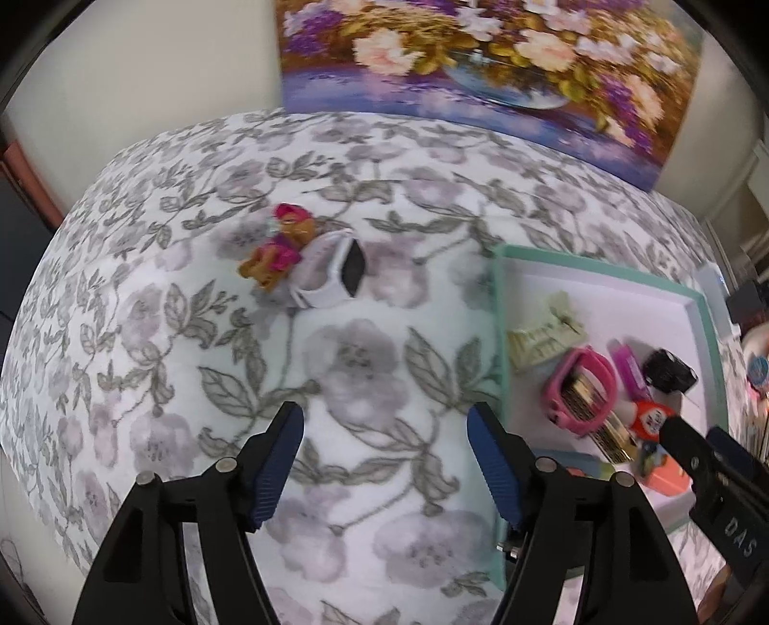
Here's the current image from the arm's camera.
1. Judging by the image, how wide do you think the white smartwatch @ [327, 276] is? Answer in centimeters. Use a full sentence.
A gripper closing on the white smartwatch @ [327, 276] needs an opening of about 6 cm.
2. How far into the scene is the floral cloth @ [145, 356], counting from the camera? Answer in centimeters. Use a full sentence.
In this image, the depth of the floral cloth @ [145, 356] is roughly 19 cm.
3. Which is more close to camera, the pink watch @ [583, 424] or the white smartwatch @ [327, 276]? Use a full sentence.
Out of the pink watch @ [583, 424] and the white smartwatch @ [327, 276], closest to the camera is the pink watch.
